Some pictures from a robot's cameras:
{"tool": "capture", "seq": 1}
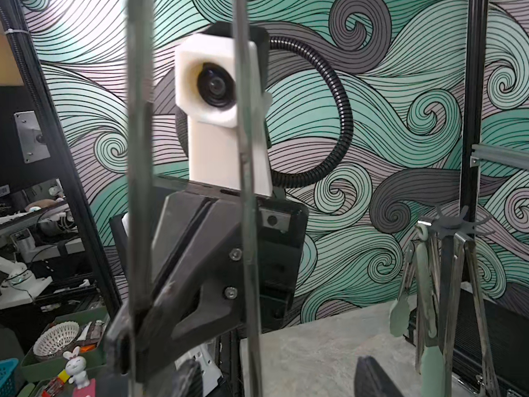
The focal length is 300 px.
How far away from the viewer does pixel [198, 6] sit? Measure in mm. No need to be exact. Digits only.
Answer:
678
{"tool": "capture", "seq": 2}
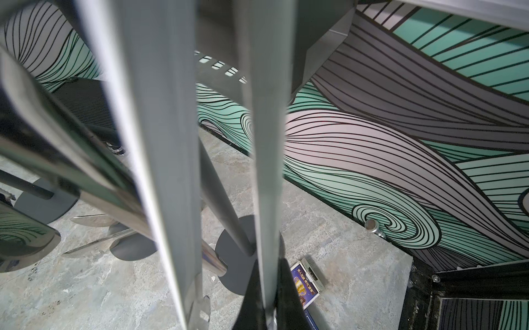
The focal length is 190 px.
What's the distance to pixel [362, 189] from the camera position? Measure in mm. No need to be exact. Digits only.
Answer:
359
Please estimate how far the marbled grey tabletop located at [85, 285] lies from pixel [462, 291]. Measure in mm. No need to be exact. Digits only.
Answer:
690
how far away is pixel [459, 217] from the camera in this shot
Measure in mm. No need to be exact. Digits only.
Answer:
276
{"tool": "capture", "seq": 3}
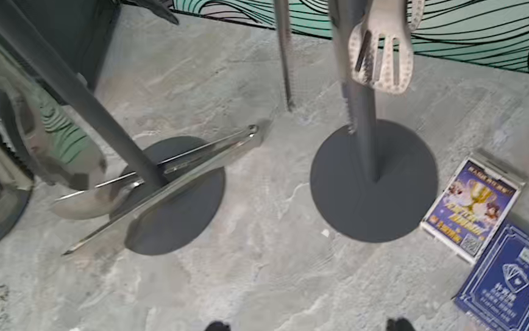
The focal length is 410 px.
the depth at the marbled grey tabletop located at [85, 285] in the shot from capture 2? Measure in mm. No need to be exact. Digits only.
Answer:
347
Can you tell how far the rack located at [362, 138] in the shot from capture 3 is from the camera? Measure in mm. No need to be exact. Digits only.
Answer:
385
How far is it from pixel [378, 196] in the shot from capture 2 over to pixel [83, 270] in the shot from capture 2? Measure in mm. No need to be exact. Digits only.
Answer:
578
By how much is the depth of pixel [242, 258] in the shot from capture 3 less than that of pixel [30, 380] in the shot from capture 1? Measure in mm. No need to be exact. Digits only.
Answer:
382
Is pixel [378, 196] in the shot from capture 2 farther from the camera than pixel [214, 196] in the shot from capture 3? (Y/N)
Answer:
N
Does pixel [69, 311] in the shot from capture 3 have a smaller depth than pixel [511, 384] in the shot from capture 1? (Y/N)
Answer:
Y
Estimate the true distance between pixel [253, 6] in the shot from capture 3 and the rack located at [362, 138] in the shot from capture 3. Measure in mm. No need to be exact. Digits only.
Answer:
320
